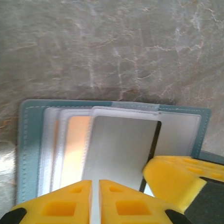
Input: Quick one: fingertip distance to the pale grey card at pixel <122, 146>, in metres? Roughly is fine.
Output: 0.05 m.
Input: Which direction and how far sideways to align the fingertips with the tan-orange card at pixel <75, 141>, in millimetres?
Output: 12 mm left.
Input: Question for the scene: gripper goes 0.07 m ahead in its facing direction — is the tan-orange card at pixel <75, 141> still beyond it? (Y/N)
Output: N.
